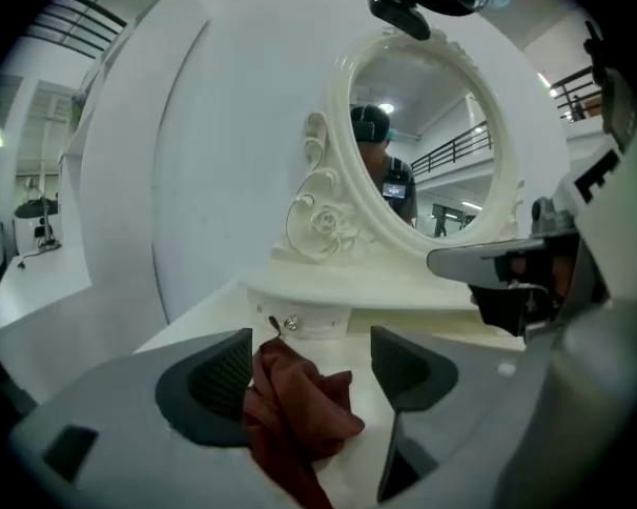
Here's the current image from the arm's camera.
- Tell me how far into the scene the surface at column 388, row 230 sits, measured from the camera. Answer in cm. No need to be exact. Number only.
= 30
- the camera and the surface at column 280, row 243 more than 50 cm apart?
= no
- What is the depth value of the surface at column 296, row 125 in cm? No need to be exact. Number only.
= 31
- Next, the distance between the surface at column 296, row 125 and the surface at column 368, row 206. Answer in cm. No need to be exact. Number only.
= 26
